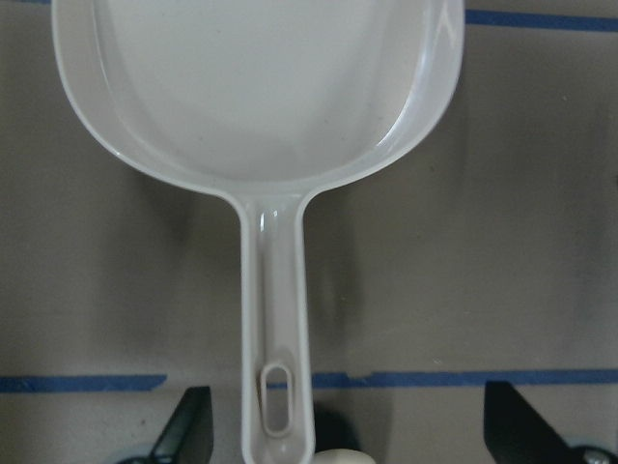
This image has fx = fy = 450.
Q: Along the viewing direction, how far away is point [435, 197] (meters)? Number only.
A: 0.299
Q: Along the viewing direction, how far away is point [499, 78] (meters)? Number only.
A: 0.304
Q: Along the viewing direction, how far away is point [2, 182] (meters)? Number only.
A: 0.278
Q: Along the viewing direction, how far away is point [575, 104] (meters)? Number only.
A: 0.309
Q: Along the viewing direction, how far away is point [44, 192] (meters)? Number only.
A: 0.280
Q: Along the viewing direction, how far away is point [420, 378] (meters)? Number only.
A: 0.295
